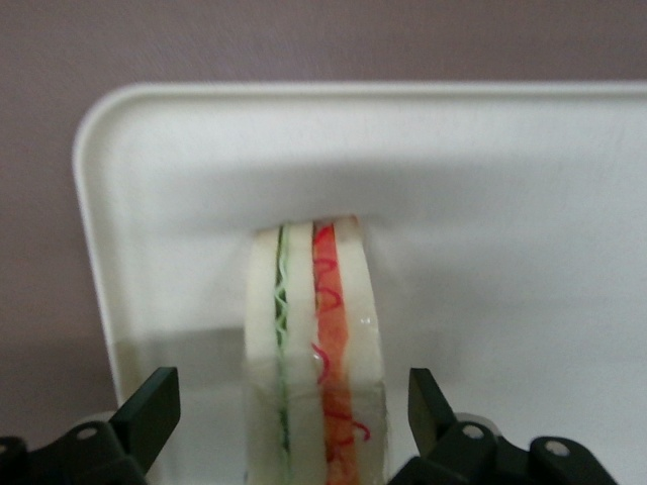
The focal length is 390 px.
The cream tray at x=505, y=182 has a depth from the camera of 17.7 cm.
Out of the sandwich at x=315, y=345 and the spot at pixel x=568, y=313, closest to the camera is the sandwich at x=315, y=345.
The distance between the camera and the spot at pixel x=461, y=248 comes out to 18.4 cm.
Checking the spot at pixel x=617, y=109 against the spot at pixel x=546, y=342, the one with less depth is the spot at pixel x=617, y=109.
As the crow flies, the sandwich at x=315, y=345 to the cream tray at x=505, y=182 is 11.3 cm.
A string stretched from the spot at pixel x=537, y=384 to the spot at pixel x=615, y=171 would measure 11.4 cm.
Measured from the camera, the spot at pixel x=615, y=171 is 17.8 cm away.
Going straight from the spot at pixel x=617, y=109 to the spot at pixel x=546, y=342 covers 11.4 cm.
